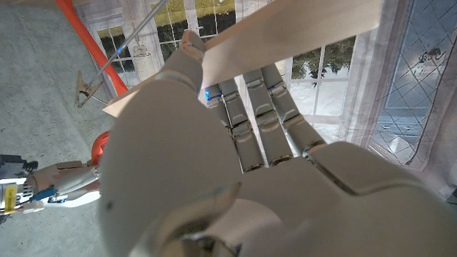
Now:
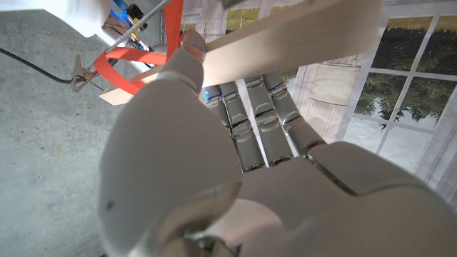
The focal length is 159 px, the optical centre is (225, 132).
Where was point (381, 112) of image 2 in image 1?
[311, 73]
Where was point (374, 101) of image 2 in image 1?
[304, 65]
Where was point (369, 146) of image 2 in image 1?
[308, 103]
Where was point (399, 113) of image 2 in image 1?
[323, 70]
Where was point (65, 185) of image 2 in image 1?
[55, 237]
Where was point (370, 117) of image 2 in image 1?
[304, 79]
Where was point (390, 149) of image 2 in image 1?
[323, 101]
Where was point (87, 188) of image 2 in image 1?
[79, 228]
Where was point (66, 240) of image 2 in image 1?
out of view
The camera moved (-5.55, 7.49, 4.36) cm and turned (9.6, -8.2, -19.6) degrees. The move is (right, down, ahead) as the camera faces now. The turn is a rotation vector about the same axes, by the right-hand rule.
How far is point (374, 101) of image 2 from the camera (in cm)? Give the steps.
In image 1: (304, 65)
Lens distortion: small, but non-square pixels can throw off triangulation
Depth ≈ 45.7 cm
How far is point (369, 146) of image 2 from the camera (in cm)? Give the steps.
In image 1: (308, 103)
Lens distortion: small
Corrected for the turn = (308, 103) rotated by (-9.6, 8.2, 19.6) degrees = (340, 164)
Shift in x = 340 − 369 = -29 px
Pixels from centre = 340 − 225 = 115 px
Depth = (focal length × move right − pixels from centre × move ahead) ÷ shift = (159 × (-5.55) − 115 × 4.36) ÷ (-29) = (-882.45 − 501.4) ÷ (-29) = -1383.85 ÷ (-29) = 47.7 cm
